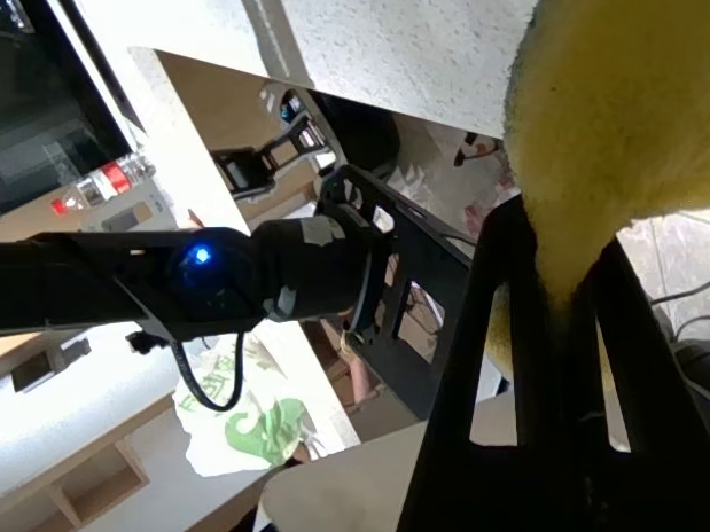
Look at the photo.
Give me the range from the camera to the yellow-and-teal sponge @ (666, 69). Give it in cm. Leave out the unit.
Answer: 9.6
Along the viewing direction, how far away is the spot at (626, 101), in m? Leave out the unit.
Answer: 0.097
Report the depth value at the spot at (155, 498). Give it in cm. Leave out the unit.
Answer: 413.0
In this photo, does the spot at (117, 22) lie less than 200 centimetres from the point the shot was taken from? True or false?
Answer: true
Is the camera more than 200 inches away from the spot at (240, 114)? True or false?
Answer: false
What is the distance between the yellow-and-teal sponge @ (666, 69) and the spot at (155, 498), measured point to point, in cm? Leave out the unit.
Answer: 435.6
